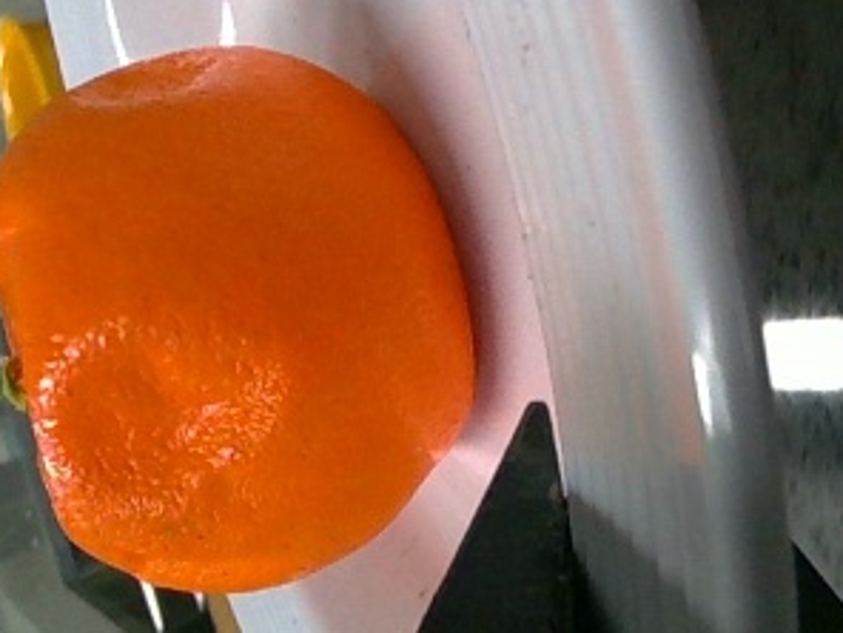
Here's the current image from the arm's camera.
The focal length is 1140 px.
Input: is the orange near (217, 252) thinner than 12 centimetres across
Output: yes
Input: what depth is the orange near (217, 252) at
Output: 135 millimetres
